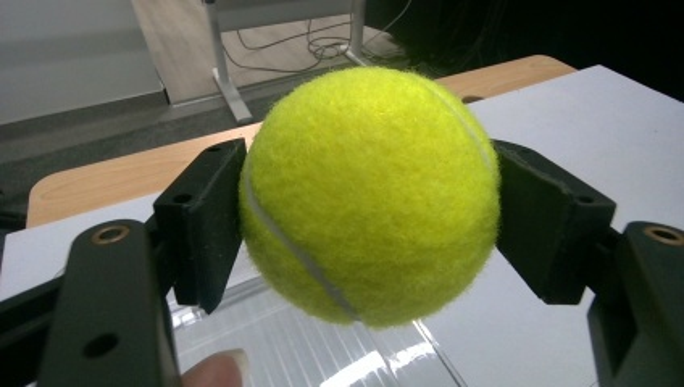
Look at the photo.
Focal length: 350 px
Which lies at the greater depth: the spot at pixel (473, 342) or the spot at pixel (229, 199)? The spot at pixel (473, 342), by depth.
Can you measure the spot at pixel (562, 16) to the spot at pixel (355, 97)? Close to 161.5 cm.
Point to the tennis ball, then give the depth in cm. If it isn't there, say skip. (371, 194), 8.0 cm
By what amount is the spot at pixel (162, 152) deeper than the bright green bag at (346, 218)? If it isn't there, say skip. skip
